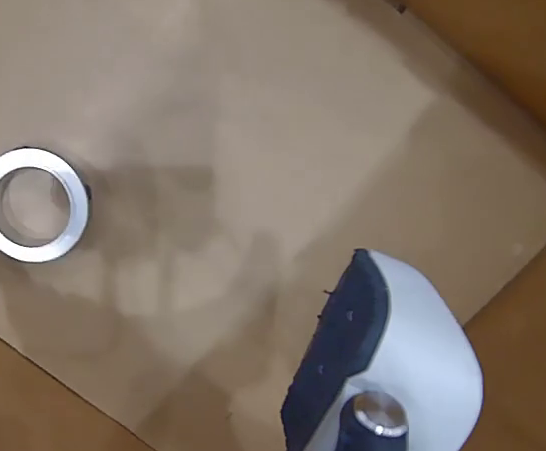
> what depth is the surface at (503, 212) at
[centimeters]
23.1 centimeters
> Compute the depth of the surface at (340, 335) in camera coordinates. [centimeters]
9.8 centimeters
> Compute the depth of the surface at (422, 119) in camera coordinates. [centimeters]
21.7 centimeters
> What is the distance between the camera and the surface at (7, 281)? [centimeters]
19.5 centimeters
